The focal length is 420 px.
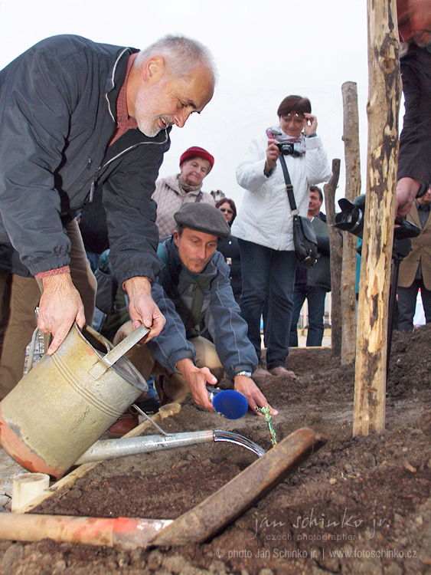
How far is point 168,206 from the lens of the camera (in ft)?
11.4

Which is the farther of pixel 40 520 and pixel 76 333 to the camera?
pixel 76 333

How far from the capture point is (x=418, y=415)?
179 cm

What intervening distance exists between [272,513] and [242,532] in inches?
4.6

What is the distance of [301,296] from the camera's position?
191 inches

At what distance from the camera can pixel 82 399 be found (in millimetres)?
1343

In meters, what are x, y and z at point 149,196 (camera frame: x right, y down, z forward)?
(-0.33, -0.45, 2.07)

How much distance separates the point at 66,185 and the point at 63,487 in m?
1.17

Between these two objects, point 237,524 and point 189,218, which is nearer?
point 237,524

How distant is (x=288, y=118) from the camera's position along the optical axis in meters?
3.40

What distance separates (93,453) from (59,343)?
0.47 m

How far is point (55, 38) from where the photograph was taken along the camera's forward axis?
62.1 inches

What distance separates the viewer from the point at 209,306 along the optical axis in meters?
2.71

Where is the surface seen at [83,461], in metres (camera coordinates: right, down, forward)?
(-0.48, 0.62, 1.50)

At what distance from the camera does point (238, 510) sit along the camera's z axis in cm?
99

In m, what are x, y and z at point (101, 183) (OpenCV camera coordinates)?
(-0.55, -0.50, 2.03)

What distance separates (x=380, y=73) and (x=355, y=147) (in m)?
2.09

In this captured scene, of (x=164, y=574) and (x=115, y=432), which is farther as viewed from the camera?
(x=115, y=432)

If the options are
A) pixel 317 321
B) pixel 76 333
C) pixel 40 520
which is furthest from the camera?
pixel 317 321

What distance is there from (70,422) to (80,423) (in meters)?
0.03

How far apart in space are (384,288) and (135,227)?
3.77 ft

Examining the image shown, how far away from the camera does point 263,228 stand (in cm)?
323

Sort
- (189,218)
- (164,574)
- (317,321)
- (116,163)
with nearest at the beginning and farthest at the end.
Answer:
(164,574)
(116,163)
(189,218)
(317,321)
